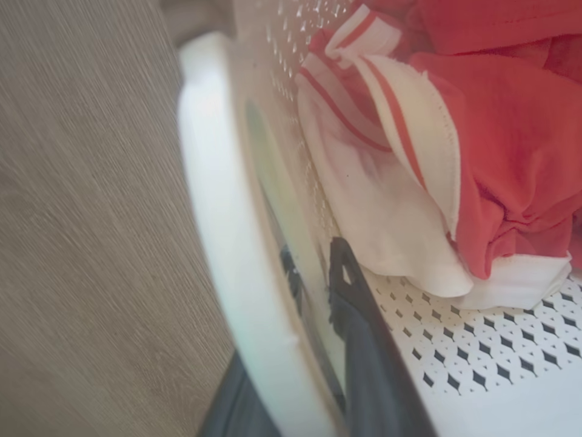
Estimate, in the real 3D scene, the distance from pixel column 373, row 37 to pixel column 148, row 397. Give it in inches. That's roughly 17.9 in.
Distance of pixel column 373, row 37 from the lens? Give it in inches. I'd say 4.8 in.
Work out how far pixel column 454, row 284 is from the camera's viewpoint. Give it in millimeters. 136 mm from the camera.
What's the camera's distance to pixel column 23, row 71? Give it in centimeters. The camera is 25.2 cm from pixel column 23, row 71.
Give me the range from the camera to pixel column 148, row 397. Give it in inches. Roughly 15.3 in from the viewpoint.
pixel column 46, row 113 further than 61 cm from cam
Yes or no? No
